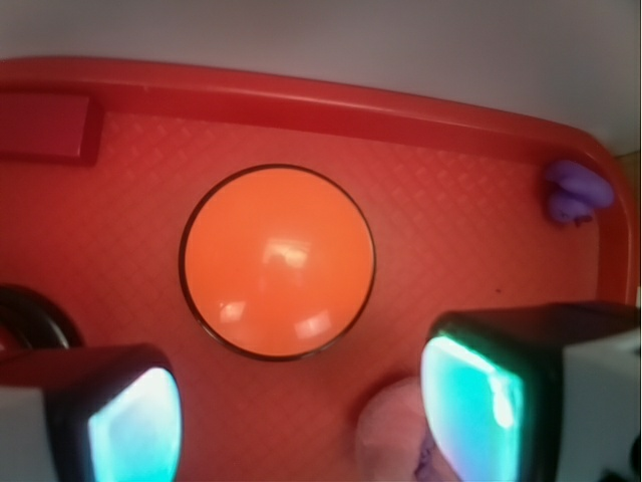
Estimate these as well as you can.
Input: Quick one: depth of the point at x=269, y=409?
Output: 154 mm
Input: If I'm looking through this camera, how far away is the orange button at x=277, y=261?
Output: 123 mm
Input: I need to know which of the point at x=527, y=57 and the point at x=89, y=169 is farther from the camera.
Output: the point at x=89, y=169
Input: Tell me how far into the scene the point at x=577, y=94 sits, measured from the camera.
Output: 137 mm
Input: Looking at this photo, what's the depth of the point at x=453, y=84?
Output: 144 mm
Input: The point at x=283, y=380 — depth?
Output: 155 mm
Input: is the camera less than 300 mm away from the point at x=266, y=113
Return a boolean.
Output: true
